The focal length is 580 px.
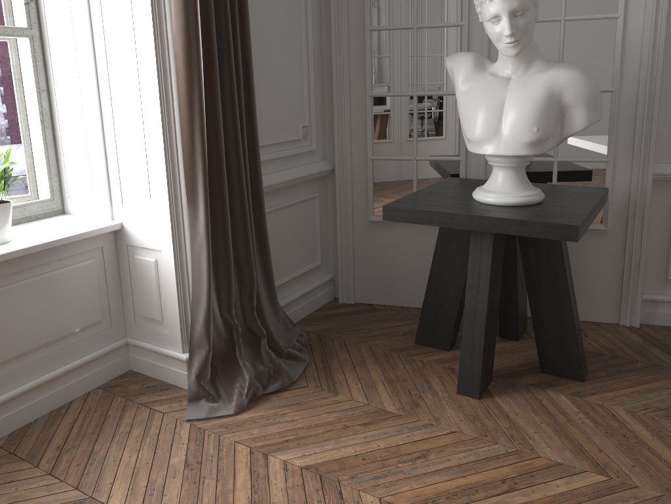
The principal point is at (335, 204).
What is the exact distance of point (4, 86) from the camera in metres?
4.92

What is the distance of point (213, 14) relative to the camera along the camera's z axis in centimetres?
220

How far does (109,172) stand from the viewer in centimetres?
245

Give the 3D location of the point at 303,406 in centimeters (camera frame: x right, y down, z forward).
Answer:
(-13, 80, 229)

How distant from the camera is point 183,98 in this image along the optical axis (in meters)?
2.17

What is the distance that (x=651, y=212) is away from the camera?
2.85 m

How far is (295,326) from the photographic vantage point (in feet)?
9.30

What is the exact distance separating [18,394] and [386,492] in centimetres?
142

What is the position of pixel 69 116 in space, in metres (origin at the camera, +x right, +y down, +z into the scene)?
(-1.14, -0.38, 2.49)

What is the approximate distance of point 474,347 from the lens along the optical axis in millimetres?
2309

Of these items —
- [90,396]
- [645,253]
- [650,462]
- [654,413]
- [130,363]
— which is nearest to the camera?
[650,462]

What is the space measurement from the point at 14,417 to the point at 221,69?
1.54 metres

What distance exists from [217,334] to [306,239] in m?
0.89

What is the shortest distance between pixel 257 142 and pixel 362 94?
802mm

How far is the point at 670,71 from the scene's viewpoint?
2699 millimetres

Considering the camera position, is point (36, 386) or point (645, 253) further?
point (645, 253)

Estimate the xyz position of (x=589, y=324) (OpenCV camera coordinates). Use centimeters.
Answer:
(130, 61, 295)

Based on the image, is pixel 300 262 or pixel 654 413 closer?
pixel 654 413

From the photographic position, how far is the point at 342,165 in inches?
124

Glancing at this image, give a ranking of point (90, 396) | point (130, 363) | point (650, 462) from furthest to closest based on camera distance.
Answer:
point (130, 363) → point (90, 396) → point (650, 462)

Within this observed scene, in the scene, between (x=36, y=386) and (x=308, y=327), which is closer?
(x=36, y=386)

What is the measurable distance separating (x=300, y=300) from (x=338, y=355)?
49cm

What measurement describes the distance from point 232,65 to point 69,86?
736 mm
